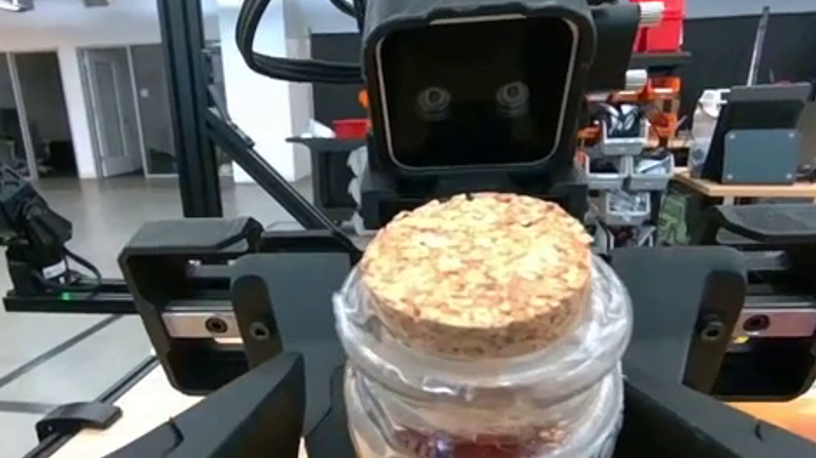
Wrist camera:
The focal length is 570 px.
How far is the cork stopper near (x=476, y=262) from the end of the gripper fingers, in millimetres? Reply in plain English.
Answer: The Euclidean distance from the gripper fingertips to the cork stopper near (x=476, y=262) is 41 mm.
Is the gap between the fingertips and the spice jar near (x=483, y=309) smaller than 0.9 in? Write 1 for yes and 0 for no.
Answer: 0
